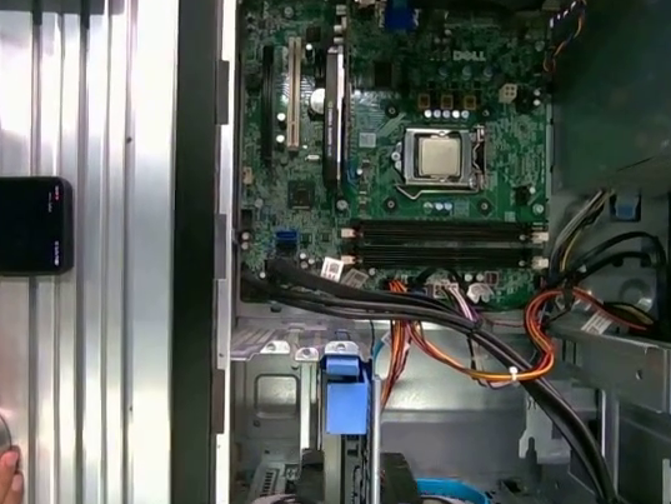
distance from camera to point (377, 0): 15.3 inches
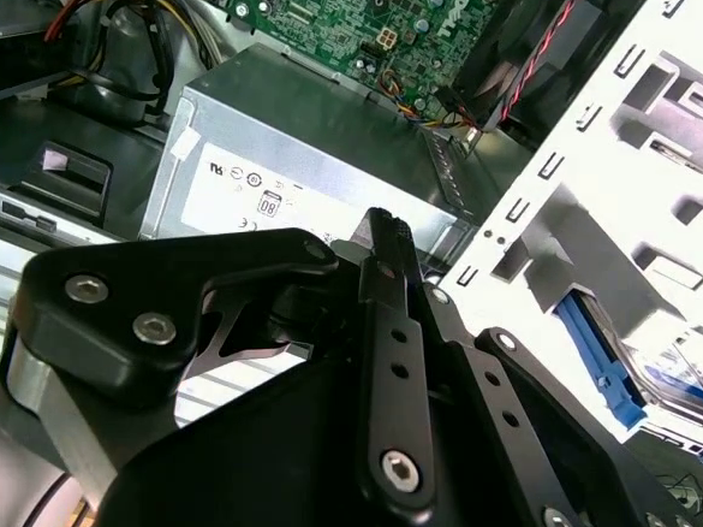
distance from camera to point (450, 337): 4.3 inches
